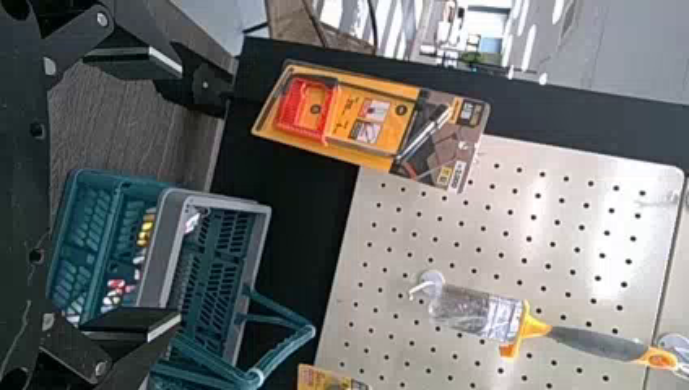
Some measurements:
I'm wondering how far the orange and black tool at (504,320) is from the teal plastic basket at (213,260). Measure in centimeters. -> 39.3 centimetres
